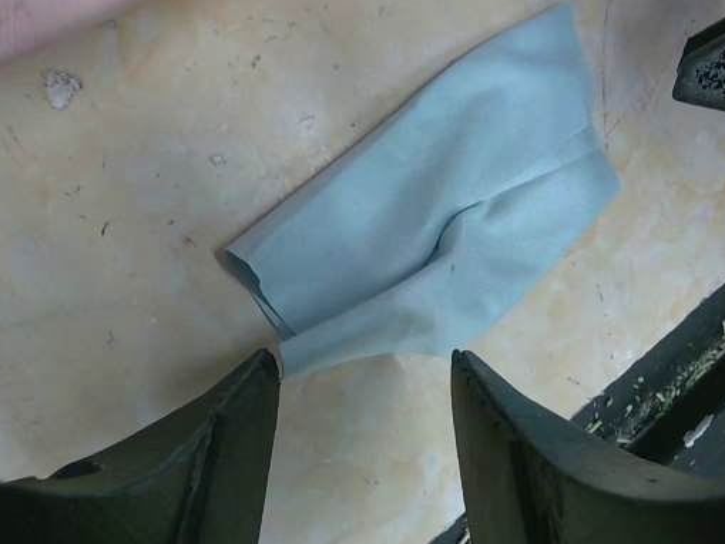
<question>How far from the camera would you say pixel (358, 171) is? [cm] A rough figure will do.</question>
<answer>Its depth is about 16 cm.</answer>
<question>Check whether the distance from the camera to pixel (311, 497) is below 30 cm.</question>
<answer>Yes.</answer>
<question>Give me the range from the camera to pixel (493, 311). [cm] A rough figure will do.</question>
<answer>It's 18 cm away.</answer>
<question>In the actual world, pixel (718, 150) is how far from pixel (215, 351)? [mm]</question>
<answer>Estimated: 203 mm.</answer>
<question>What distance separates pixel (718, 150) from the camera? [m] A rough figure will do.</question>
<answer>Approximately 0.22 m.</answer>
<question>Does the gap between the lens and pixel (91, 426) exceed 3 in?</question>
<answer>Yes.</answer>
